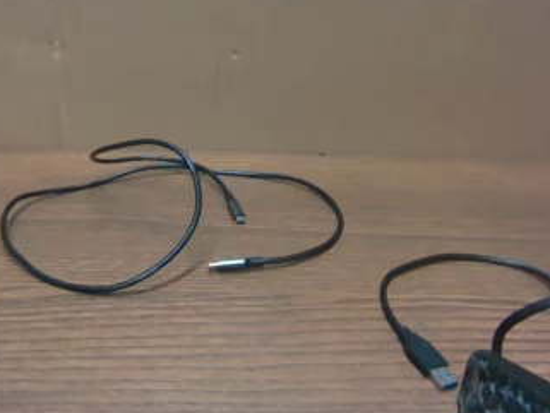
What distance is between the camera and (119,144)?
1.883 ft

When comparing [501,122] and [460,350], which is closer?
[460,350]

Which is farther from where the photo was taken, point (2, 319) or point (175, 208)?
point (175, 208)

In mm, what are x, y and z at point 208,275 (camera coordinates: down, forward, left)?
(52, 426, 52)

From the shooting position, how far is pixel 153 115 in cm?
60.8

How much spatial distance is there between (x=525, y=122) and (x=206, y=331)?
1.514 feet

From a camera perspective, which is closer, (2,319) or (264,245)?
(2,319)

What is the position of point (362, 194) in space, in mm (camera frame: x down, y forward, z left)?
(-13, 564, -83)

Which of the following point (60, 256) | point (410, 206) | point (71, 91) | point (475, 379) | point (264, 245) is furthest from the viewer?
point (71, 91)

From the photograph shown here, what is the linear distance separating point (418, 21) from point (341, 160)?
0.537ft

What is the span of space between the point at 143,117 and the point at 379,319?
34.9cm

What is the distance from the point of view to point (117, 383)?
0.326 metres

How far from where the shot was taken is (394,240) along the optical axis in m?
0.491

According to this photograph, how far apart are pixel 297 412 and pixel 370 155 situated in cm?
38.5

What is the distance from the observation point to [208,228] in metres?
0.486

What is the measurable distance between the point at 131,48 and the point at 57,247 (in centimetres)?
24.3

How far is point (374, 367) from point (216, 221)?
0.196 meters

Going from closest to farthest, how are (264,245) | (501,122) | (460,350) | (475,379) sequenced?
(475,379)
(460,350)
(264,245)
(501,122)

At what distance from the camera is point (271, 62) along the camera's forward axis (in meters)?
0.595

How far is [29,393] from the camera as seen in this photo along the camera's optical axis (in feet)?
1.019

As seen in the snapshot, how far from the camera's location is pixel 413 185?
58.8cm

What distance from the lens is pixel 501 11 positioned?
59.5cm

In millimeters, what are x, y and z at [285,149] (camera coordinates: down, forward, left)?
(-65, 643, -9)
